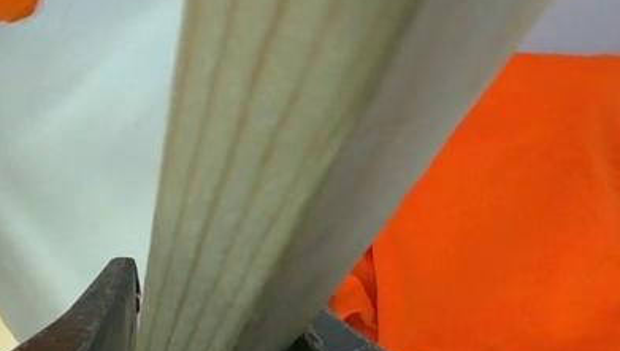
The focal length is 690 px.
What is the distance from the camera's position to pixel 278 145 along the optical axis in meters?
0.06

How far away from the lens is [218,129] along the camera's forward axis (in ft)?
0.21

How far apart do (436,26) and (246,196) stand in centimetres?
2.5

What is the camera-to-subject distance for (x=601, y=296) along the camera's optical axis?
41.0 cm

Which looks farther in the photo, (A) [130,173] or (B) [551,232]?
(A) [130,173]

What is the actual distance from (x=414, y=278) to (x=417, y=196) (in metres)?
0.05

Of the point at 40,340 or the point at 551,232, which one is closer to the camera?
the point at 40,340

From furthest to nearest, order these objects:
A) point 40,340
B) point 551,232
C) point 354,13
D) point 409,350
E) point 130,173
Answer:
point 130,173
point 551,232
point 409,350
point 40,340
point 354,13

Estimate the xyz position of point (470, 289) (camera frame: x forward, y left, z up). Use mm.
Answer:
(399, -88, -64)

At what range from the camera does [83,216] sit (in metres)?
0.46

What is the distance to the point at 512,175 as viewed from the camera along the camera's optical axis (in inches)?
16.54

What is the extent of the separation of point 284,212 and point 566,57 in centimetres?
41.0

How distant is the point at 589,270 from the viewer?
16.28 inches

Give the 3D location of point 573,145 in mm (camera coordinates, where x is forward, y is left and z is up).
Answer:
(424, -150, 17)

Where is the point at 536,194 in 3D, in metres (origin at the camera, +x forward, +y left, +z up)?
(0.419, -0.129, -0.011)

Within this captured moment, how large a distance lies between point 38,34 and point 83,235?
17.3 centimetres

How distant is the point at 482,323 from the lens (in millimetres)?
394

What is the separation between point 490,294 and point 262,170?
360 millimetres

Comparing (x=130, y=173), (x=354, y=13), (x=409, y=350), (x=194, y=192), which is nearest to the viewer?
(x=354, y=13)

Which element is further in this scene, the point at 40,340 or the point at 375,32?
the point at 40,340

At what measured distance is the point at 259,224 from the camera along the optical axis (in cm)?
6.7

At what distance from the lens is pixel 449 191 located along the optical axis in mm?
415
